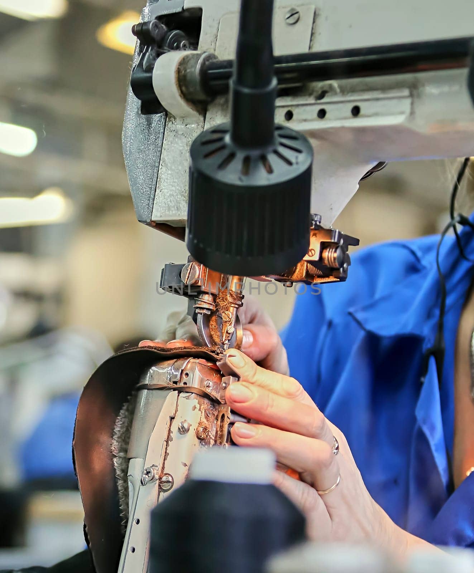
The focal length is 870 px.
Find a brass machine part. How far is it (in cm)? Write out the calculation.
Pixel: (321, 259)
Endpoints: (284, 282), (352, 237)
Span in pixels = √((352 - 284)² + (282 - 237)²) = 82 px
Physical span ≈ 4.8 cm
Depth = focal length · physical span / span in pixels = 870 · 4.8 / 82 = 50.9 cm
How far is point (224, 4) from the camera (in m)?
0.501
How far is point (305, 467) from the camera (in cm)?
53.3
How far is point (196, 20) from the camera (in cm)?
51.4
